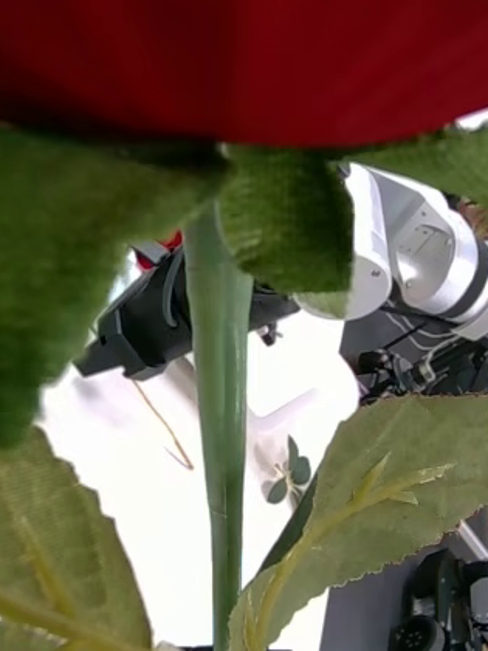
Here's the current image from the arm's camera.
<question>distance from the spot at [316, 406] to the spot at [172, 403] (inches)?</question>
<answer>13.0 inches</answer>
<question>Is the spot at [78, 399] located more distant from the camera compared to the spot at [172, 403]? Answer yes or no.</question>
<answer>no</answer>
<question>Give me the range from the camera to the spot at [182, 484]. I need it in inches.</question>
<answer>23.6 inches</answer>
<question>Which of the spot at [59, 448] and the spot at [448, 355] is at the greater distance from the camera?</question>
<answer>the spot at [448, 355]</answer>
